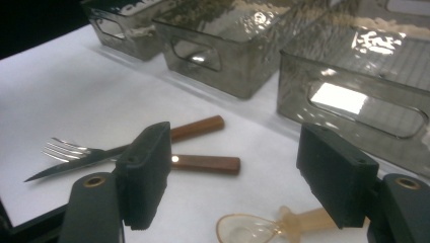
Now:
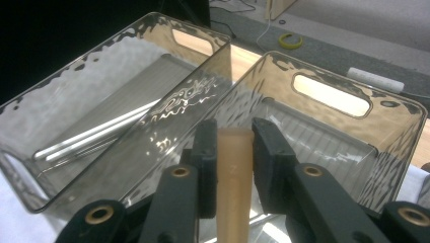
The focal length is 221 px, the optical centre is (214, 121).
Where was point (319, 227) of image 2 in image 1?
on the gripper
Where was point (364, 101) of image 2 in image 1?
out of view
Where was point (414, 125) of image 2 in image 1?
out of view
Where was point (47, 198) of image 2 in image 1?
[122, 38]
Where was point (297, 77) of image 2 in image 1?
out of view
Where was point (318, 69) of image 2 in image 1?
out of view
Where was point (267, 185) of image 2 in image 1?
on the gripper
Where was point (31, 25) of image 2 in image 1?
out of view
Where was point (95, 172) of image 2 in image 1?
[156, 11]
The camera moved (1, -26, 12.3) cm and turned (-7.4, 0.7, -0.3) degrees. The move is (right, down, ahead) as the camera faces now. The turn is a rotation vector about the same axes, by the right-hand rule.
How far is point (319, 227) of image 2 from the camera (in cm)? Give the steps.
In image 1: it moves with the camera, so can't triangulate
Estimated depth: about 5.0 cm
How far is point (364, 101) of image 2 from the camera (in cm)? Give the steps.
In image 1: out of view, so can't triangulate
Estimated depth: about 22.1 cm
